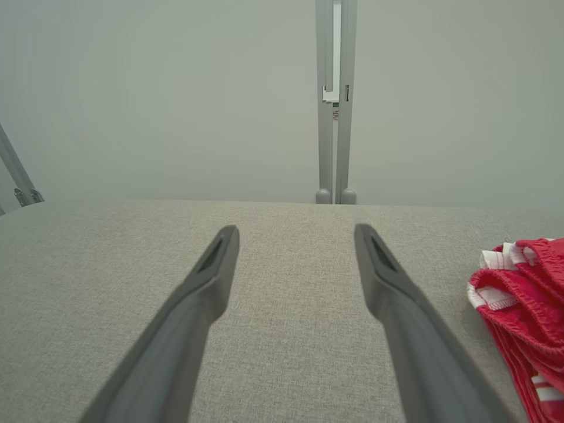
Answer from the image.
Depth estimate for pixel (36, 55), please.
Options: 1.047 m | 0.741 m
0.741 m
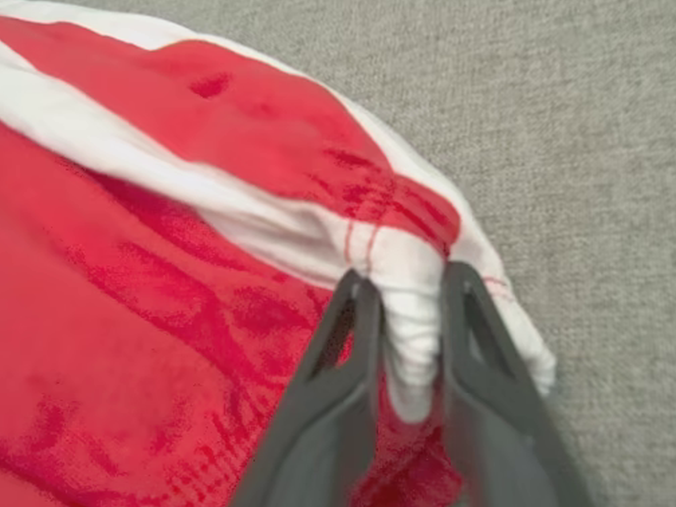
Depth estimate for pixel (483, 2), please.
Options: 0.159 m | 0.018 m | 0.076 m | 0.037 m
0.159 m
